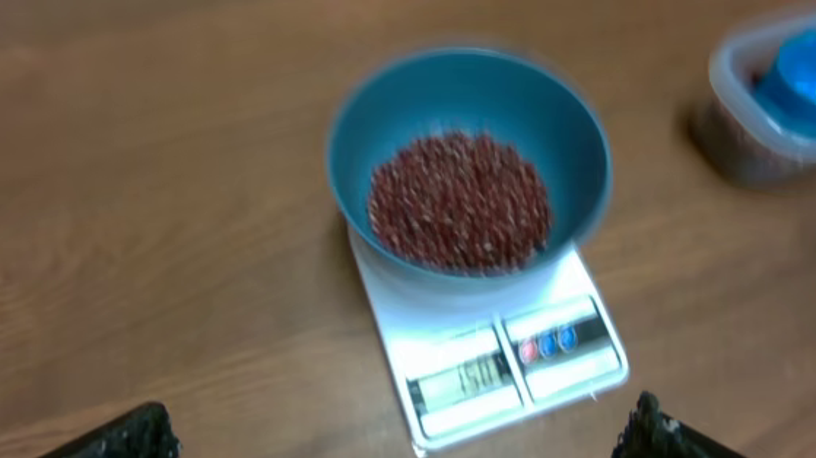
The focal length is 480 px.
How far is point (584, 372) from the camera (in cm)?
31.3
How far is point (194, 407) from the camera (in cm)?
31.4
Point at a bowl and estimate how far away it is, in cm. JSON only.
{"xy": [472, 89], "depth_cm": 33.5}
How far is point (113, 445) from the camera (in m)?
0.077
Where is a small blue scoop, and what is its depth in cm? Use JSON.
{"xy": [812, 63], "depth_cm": 38.5}
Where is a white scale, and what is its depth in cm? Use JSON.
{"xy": [504, 349], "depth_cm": 31.5}
